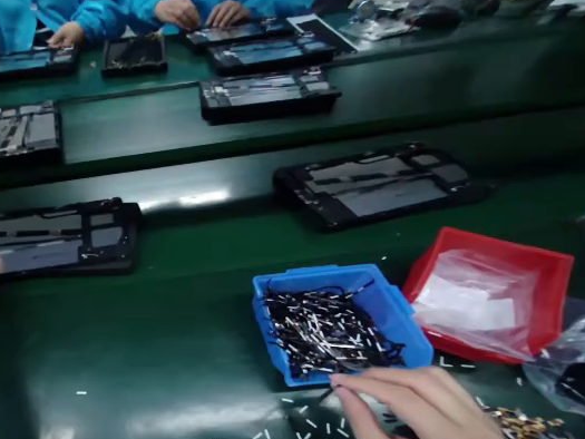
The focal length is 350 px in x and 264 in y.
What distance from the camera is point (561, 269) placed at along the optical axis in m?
0.412

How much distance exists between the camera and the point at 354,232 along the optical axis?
0.501 metres

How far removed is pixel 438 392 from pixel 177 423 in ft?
0.690

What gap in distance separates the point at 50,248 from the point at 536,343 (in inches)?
19.97

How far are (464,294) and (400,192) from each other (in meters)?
0.203

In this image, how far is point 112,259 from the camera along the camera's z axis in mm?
382

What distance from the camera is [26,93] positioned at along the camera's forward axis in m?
0.839

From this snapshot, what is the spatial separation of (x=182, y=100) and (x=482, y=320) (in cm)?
73.5

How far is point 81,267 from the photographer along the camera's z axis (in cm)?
36.5

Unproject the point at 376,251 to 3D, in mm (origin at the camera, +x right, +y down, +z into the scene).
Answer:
(94, 55, 483)

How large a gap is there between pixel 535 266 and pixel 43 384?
51.4 cm

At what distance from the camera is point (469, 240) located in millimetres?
430

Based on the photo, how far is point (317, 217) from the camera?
50.7 centimetres

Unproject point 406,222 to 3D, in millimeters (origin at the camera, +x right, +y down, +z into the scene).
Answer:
(134, 12, 537)

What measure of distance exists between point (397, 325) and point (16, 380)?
38.3cm

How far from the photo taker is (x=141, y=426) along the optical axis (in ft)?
0.817

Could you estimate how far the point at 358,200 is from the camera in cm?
53.4

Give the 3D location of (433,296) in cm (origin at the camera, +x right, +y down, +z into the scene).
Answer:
(14.1, 11.2, 42.8)
